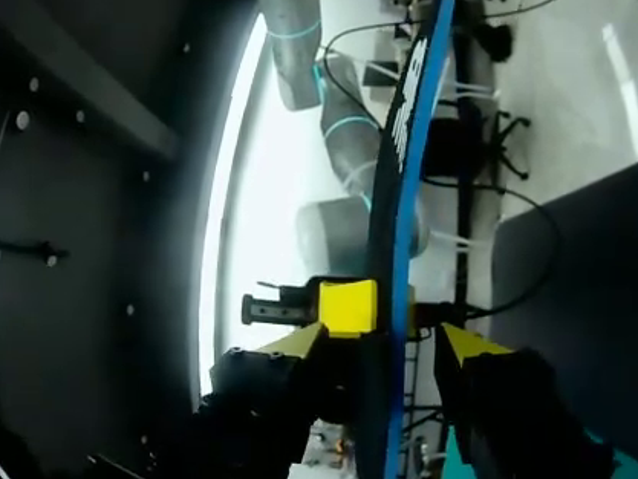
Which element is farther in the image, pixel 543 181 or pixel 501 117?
pixel 501 117

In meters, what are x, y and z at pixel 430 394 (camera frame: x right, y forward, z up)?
(1.071, 2.946, -1.641)

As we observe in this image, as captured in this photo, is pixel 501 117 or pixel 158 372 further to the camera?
pixel 158 372

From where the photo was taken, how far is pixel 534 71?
5.251 feet

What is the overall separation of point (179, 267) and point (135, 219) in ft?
2.169

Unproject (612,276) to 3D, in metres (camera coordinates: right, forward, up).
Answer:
(0.400, 0.310, -0.067)

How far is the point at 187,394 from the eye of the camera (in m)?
2.987

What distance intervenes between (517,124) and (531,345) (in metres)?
2.007

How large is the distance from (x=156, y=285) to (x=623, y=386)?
11.364 feet

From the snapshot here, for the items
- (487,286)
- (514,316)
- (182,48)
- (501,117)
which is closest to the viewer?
(514,316)

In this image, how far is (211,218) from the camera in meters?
2.860

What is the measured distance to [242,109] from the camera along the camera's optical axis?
10.179 ft

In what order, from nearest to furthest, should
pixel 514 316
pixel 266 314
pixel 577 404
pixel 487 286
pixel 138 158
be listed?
1. pixel 266 314
2. pixel 577 404
3. pixel 514 316
4. pixel 487 286
5. pixel 138 158

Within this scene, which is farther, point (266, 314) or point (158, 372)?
point (158, 372)

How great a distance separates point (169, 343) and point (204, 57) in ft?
10.271

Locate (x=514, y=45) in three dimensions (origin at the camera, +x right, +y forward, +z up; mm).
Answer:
(1479, 1841, 1517)

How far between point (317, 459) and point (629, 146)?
3.839 m

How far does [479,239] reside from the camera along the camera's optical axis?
2662mm

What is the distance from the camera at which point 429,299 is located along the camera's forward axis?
3027 millimetres

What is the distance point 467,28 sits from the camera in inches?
111.23

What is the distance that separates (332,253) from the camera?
0.383 m

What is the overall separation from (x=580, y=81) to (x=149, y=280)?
12.661 feet

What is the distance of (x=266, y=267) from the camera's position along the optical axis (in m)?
3.265
